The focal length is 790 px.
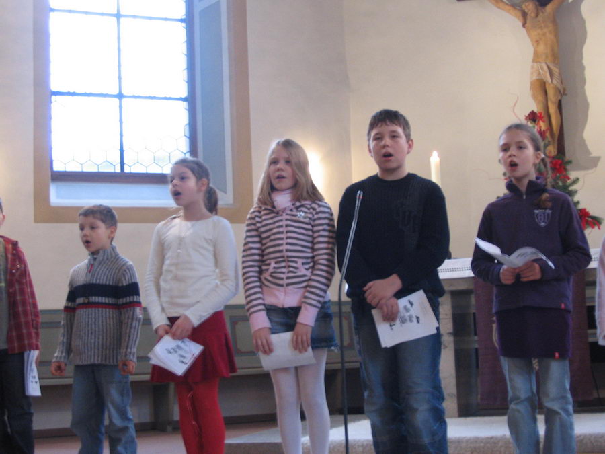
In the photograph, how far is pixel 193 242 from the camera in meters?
3.30

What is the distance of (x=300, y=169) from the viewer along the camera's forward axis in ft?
10.1

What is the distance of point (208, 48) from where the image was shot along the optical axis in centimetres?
676

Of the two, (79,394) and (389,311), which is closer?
(389,311)

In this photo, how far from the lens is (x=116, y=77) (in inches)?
267

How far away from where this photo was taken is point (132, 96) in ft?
22.3

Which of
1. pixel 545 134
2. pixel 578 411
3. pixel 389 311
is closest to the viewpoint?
pixel 389 311

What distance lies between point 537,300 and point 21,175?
4.28 meters

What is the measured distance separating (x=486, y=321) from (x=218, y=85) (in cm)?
334

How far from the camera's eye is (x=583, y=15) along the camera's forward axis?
20.2 feet

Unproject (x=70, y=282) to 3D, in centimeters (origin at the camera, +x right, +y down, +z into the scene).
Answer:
(-107, 26, 367)

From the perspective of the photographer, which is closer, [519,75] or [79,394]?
[79,394]

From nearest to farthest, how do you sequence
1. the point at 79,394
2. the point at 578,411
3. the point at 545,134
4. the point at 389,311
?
1. the point at 389,311
2. the point at 79,394
3. the point at 578,411
4. the point at 545,134

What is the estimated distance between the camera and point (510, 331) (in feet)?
9.61

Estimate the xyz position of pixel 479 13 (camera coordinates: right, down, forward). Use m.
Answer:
(1.46, -1.76, 6.55)

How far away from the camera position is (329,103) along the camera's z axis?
6785mm

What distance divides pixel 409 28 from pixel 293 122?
1279mm

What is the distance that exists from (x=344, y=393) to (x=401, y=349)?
35 cm

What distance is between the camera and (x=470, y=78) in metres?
6.52

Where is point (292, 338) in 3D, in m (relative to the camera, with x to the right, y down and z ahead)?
(-0.04, 0.40, 2.84)

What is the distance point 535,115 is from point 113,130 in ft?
11.2

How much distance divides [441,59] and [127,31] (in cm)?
270

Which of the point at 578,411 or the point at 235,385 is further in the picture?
the point at 235,385
